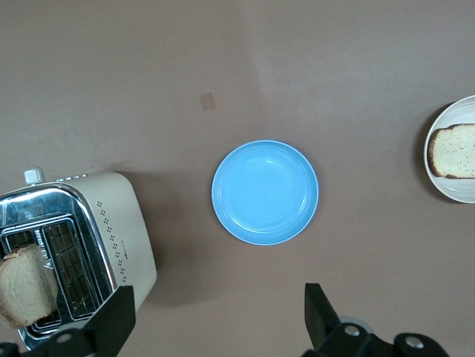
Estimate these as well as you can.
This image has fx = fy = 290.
**How far do the arm's fingertips sit from the toaster, in cm? Number only.**
30.8

**Along the direction of approach, how far does the blue plate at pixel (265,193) lie ahead of the tips, in cm? Number only.**
38.7

**Please give the horizontal and the vertical move that line up the jaws with the blue plate. (in cm) Number only. Positive means left and up.**
(-5.8, 0.7)

